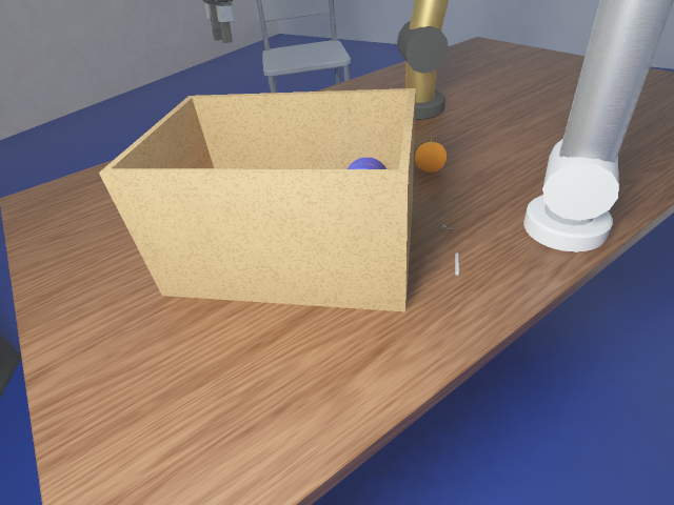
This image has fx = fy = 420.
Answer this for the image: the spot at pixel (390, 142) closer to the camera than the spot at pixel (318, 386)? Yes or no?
no
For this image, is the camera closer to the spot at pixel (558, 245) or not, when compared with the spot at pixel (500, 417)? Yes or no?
yes
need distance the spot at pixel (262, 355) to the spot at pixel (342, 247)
0.179 meters
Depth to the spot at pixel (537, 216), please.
0.675 meters
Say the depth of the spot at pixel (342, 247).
0.535 meters
